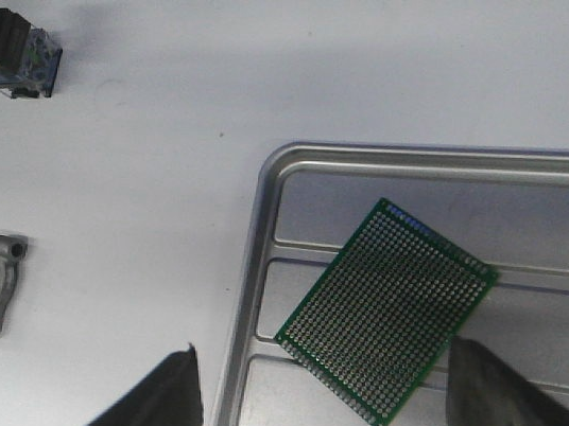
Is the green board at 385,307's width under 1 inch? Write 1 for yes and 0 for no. 0
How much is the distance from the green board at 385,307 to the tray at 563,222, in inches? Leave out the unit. 3.2
